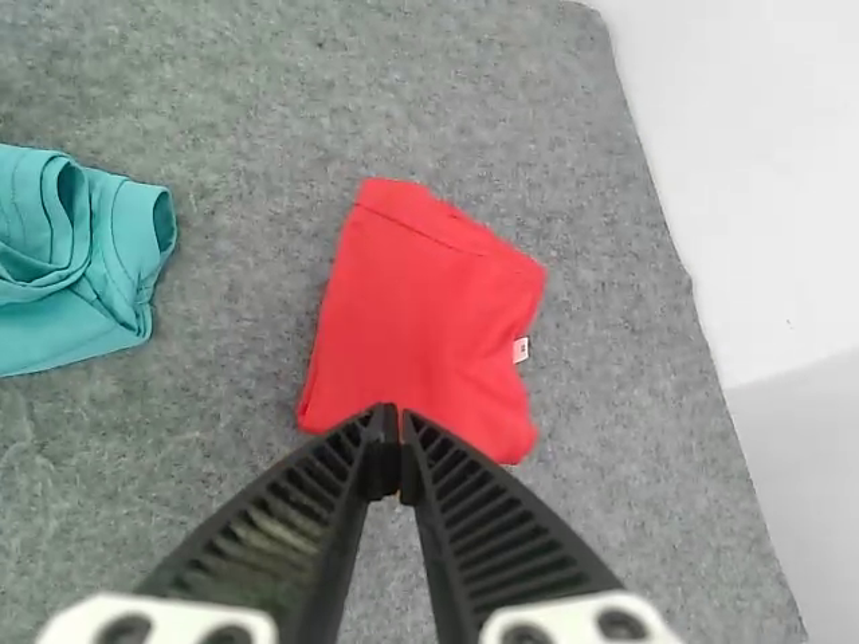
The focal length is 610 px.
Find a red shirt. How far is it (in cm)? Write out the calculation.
Location: (423, 322)
Edges: (322, 301), (525, 334)
Size in pixels = sqrt((525 - 322)^2 + (334 - 301)^2) = 206 px
Physical size: about 12.5 cm
Depth = focal length * physical size / size in pixels = 610 * 12.5 / 206 = 37.0 cm
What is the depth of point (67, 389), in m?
0.30
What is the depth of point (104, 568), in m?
0.28
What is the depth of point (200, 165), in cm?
36.7
